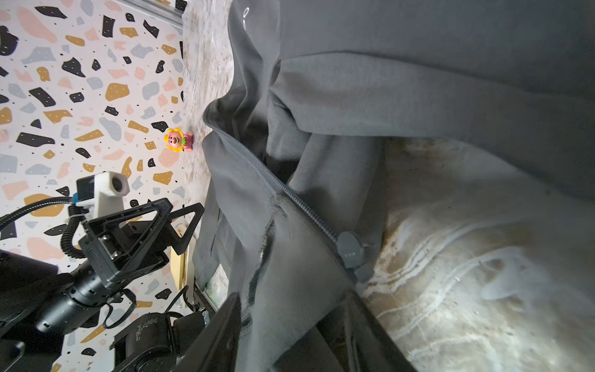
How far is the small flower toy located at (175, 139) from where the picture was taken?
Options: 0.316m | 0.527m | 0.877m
0.527m
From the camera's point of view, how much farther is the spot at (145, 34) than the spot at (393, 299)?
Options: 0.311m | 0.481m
0.481m
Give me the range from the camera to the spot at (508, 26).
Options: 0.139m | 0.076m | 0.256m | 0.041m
0.076m
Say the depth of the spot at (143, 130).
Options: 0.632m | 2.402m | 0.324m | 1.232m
0.632m
